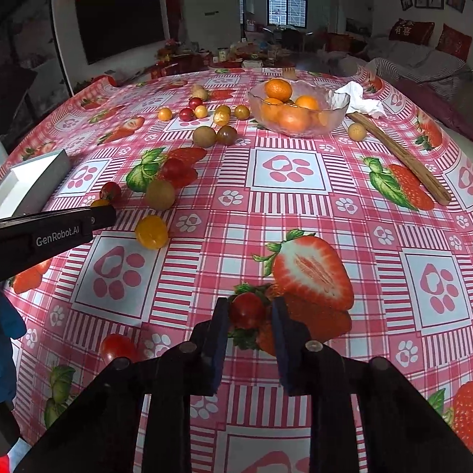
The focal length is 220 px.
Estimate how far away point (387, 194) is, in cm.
18.3
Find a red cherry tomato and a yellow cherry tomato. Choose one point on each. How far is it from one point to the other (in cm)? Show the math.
Red cherry tomato: pixel (247, 309), depth ≈ 11.5 cm
Yellow cherry tomato: pixel (150, 229), depth ≈ 14.2 cm
Difference across the image ≈ 8.0 cm
Depth difference = 14.2 − 11.5 = 2.7 cm
Total distance = √(difference across the image² + depth difference²) = √(8.0² + 2.7²) = 8.4 cm
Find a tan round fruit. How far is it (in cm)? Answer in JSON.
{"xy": [160, 194], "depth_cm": 16.1}
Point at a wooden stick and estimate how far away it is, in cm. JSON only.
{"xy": [431, 183], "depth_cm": 18.5}
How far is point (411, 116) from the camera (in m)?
0.256
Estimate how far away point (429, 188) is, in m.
0.185
